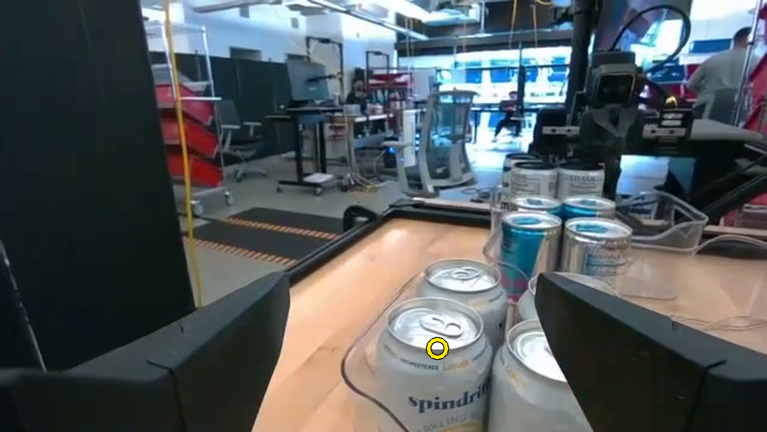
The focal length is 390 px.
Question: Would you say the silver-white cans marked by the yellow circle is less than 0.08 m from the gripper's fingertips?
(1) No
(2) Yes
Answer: 1

